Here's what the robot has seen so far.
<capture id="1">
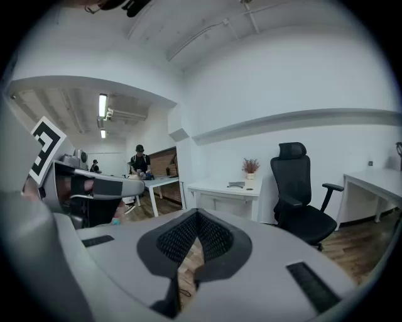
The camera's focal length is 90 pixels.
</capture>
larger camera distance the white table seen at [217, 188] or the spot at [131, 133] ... The spot at [131, 133]
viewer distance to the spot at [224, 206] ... 144.7 cm
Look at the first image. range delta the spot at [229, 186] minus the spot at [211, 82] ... -41.3 cm
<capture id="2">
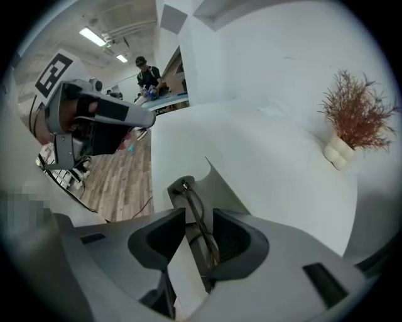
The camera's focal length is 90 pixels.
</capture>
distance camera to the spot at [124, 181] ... 112.1 cm
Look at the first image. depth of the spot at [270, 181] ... 104.6 cm
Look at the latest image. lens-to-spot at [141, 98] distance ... 128.2 cm
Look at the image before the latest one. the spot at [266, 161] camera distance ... 106.4 cm
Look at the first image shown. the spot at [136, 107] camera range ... 263.7 cm
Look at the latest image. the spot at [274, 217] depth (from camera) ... 11.5 cm
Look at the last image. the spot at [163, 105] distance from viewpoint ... 104.8 cm
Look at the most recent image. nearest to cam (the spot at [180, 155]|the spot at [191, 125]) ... The spot at [180, 155]
